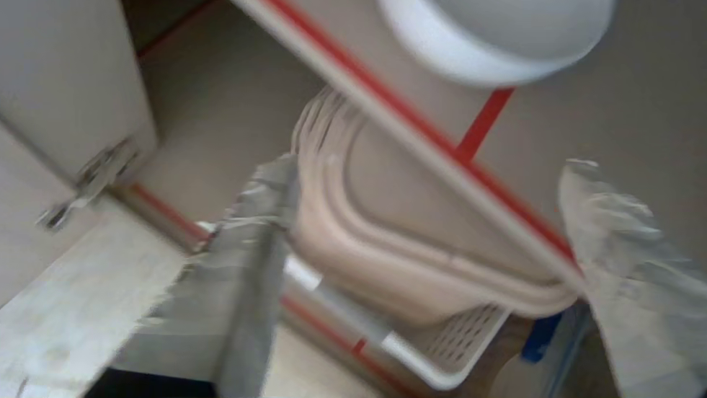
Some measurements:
In the actual world, the point at [66, 160] is how far from the point at [187, 6]? No need to be exact. Don't use digits. Answer: Thirty-three centimetres.
Say the depth of the point at [310, 52]. No need to be exact. Don't use digits. Answer: Twenty-three centimetres.
The point at [344, 292] is how far from the camera? No need to be exact. Don't use digits. Answer: Forty-four centimetres.
The point at [397, 186] or the point at [187, 6], which one's closer? Answer: The point at [397, 186].
What depth would a depth sensor at the camera report for the point at [69, 108]? No need to be exact. Don't use digits. Answer: Thirty-six centimetres.
quick q: the point at [66, 160] under 90 centimetres from the cam? (Y/N) Answer: Y.
From the camera, how far is the point at [65, 115]? No need to be exact. Don't use digits. Answer: Thirty-seven centimetres.
